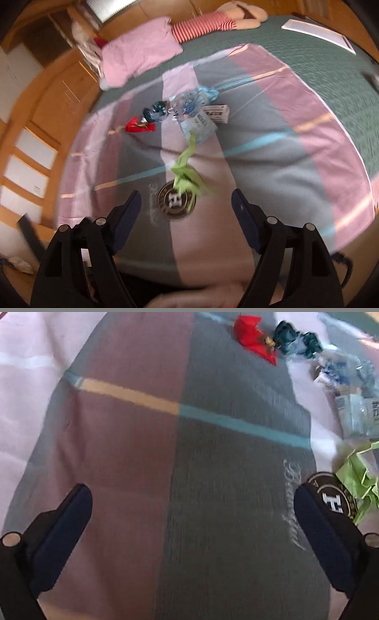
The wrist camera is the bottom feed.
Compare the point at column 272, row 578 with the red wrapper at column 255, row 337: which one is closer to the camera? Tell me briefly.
Pretty sure it's the point at column 272, row 578.
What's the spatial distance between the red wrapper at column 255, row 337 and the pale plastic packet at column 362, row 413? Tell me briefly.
17.8cm or so.
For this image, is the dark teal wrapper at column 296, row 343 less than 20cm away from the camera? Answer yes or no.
No.
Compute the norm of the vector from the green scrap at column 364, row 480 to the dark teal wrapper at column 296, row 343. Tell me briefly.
About 20.6cm, straight-line.
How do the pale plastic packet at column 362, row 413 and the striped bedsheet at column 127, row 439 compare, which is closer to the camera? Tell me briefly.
I'd say the striped bedsheet.
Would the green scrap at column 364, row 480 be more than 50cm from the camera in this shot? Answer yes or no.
No.
